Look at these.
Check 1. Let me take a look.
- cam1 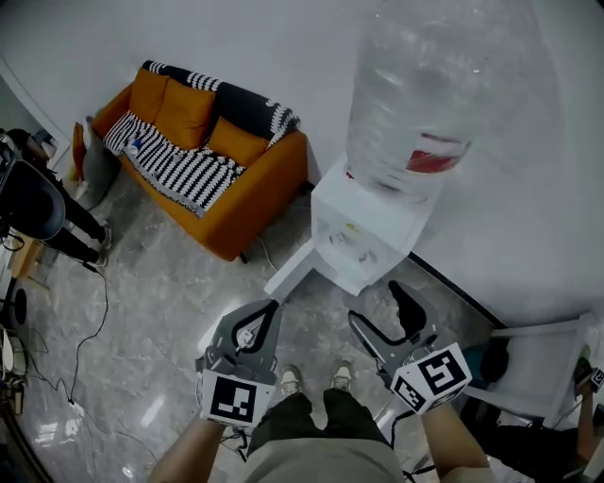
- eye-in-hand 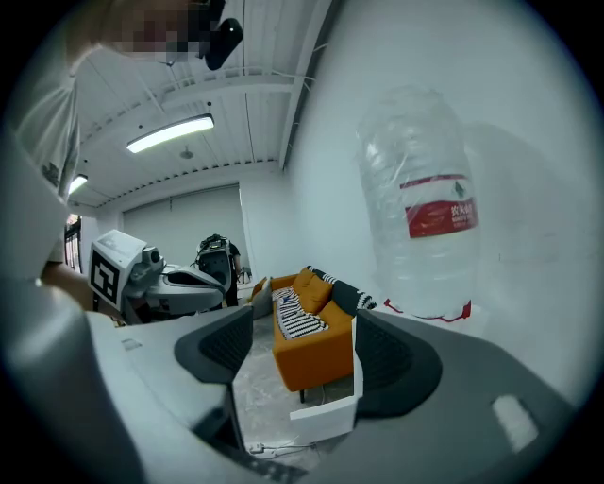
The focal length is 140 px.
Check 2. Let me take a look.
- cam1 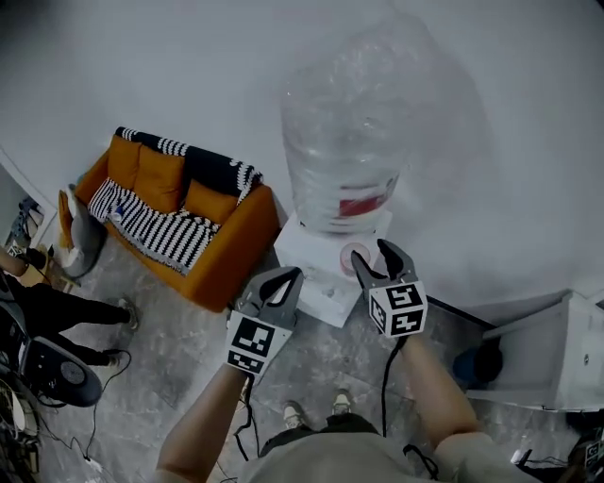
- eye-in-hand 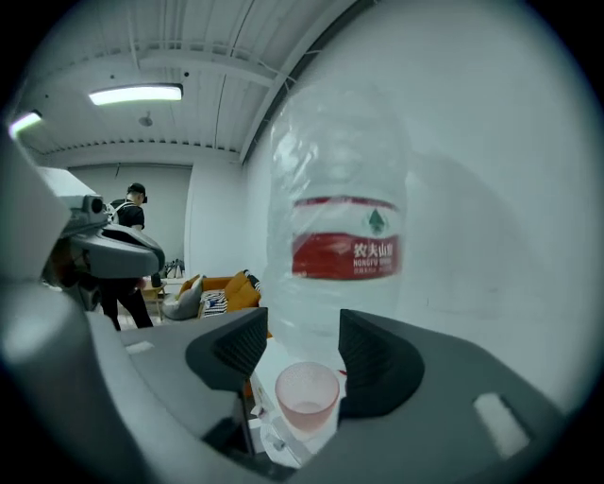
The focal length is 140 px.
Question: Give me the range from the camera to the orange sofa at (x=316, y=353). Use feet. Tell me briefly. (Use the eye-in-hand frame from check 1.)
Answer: The range from the camera to the orange sofa at (x=316, y=353) is 2.3 ft.

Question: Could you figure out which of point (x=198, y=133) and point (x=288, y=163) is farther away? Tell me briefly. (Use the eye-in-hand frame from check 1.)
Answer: Checking point (x=198, y=133) against point (x=288, y=163), the farther from the camera turns out to be point (x=288, y=163).

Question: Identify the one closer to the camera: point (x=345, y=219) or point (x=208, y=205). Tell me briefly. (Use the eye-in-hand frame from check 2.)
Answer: Point (x=345, y=219) and point (x=208, y=205) differ in depth, and the closer of them is point (x=345, y=219).

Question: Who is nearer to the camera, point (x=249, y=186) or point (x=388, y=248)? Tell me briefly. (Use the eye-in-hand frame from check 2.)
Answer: For point (x=249, y=186) versus point (x=388, y=248), closer to the camera is point (x=388, y=248).

